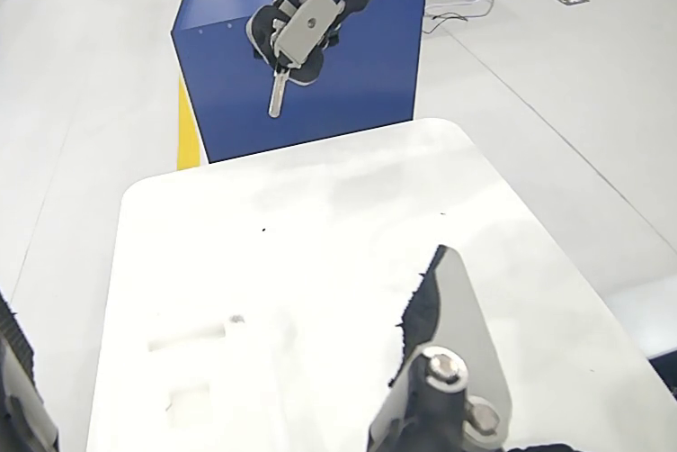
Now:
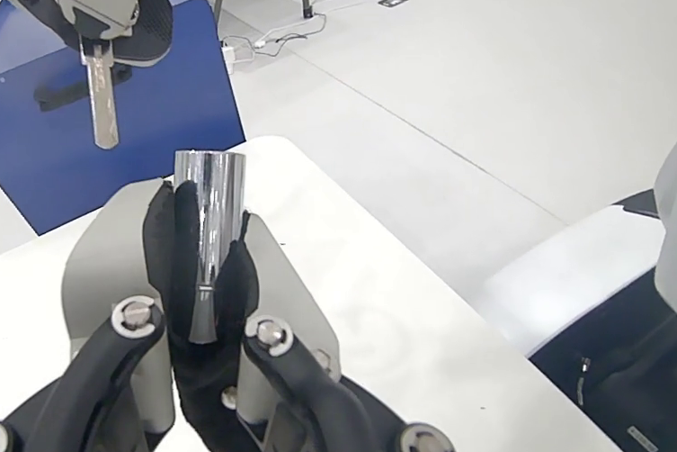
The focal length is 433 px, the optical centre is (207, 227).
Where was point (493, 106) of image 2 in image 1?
[652, 135]
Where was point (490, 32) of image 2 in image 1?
[671, 56]
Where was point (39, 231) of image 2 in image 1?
[212, 158]
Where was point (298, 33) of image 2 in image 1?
[458, 14]
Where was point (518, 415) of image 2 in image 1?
[619, 384]
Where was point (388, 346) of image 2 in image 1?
[523, 312]
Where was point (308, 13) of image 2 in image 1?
out of view
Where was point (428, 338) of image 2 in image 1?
[558, 314]
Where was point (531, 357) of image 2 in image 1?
hidden
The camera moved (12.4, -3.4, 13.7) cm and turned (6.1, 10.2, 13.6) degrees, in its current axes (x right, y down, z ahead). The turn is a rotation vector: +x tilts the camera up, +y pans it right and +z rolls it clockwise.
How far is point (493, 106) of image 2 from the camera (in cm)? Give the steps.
Match in image 1: (652, 135)
Lens distortion: too large to triangulate
Depth by eye ~ 152.6 cm
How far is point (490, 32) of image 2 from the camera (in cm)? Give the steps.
Match in image 1: (671, 56)
Lens distortion: too large to triangulate
Depth by eye ~ 186.7 cm
